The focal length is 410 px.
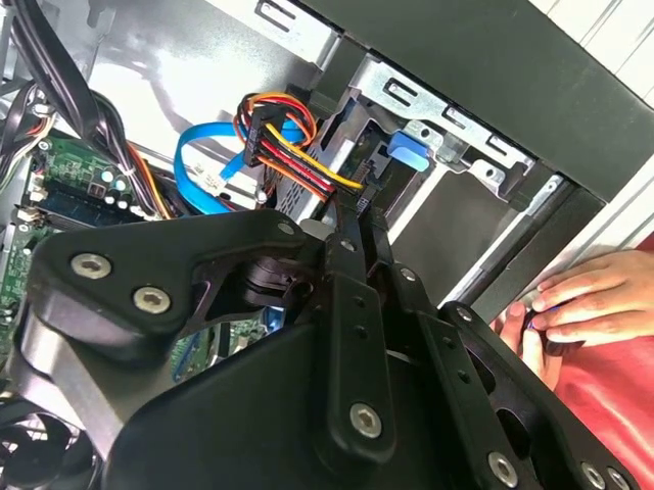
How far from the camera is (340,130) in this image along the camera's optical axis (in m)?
0.183

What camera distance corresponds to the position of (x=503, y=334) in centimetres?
43.7

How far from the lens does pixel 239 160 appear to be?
0.830 ft

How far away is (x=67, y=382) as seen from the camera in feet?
0.228

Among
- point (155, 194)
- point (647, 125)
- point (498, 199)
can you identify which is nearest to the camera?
point (647, 125)

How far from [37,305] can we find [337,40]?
0.108m

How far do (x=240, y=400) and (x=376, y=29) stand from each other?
0.362 ft

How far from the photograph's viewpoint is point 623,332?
388 mm

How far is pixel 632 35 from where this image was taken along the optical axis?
30.6 centimetres

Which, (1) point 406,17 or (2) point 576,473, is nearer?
(2) point 576,473

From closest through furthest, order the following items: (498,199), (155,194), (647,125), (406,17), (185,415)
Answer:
(185,415)
(406,17)
(647,125)
(498,199)
(155,194)

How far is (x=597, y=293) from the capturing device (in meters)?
0.389

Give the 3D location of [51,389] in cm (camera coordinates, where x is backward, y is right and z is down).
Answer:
(-7.6, -5.2, 2.8)

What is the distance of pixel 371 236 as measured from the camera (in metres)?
0.146

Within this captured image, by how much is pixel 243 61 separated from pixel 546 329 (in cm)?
38.2

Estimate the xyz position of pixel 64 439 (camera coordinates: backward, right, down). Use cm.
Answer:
(-33.9, -22.1, 16.8)

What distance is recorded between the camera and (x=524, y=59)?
0.132 m

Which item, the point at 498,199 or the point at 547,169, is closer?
the point at 547,169

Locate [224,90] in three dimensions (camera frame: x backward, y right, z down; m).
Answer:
(-0.289, -0.073, -0.109)

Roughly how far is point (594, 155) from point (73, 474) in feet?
1.349

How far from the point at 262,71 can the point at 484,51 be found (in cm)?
19.3

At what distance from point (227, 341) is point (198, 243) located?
0.263m

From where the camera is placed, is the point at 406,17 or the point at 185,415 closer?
the point at 185,415
